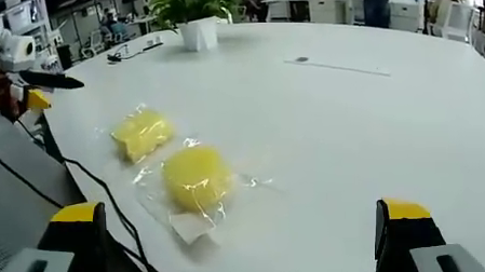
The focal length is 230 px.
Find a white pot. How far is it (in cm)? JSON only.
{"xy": [200, 34], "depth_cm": 84.5}
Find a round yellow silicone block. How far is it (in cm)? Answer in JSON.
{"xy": [198, 176], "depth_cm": 23.6}
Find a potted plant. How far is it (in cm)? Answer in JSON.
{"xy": [192, 5], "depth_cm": 76.4}
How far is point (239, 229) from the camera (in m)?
0.21
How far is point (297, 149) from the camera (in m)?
0.31
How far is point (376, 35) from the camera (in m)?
0.79
